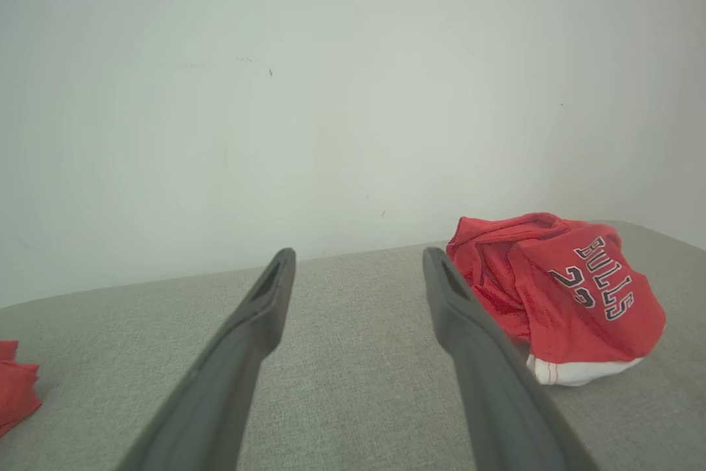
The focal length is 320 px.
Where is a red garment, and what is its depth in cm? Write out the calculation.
Location: (555, 283)
Endpoints: (514, 218), (620, 370)
Span in pixels = √((620 − 514)² + (370 − 218)²) = 185 px
Real span ≈ 14.7 cm
Distance from the camera = focal length × real span / span in pixels = 320 × 14.7 / 185 = 25.4 cm
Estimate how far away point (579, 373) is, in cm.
22.4
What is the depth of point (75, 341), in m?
0.299
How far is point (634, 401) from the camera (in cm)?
23.0
